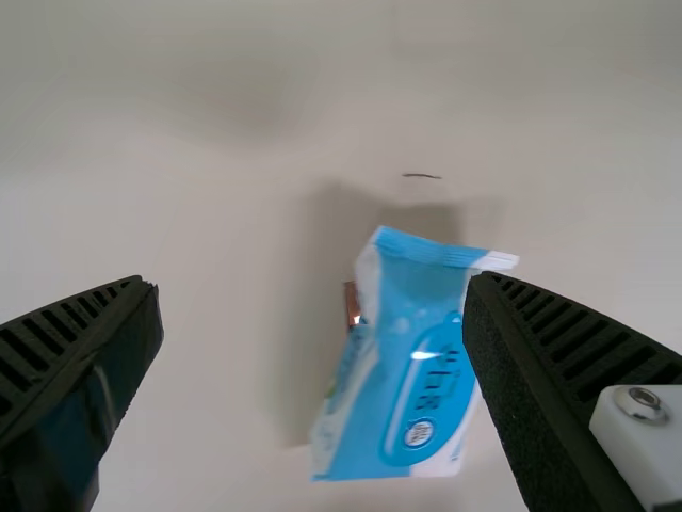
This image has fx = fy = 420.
the spot at (70, 344) camera depth: 84 millimetres
range to the spot at (679, 143): 280 millimetres
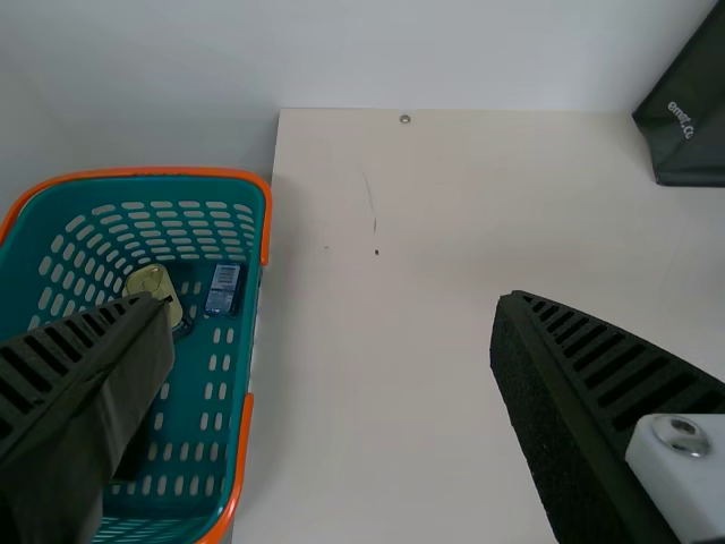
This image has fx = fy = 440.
the spot at (423, 291) camera depth: 480 millimetres
range to the spot at (515, 523): 381 millimetres
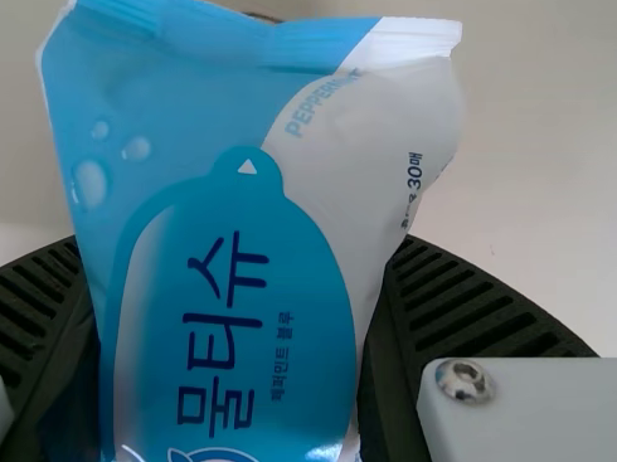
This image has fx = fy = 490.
the spot at (486, 53) camera depth: 165 millimetres
range to the spot at (471, 395): 67 millimetres
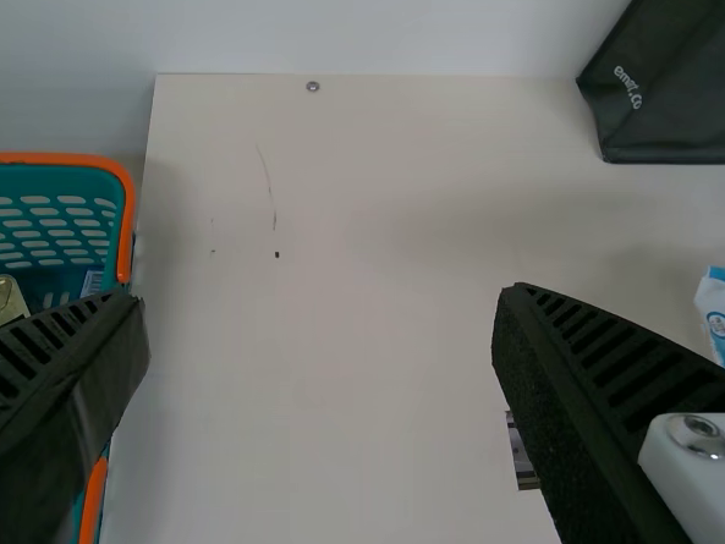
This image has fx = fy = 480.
the spot at (495, 415) camera depth: 401 millimetres
range to the spot at (104, 97): 521 millimetres
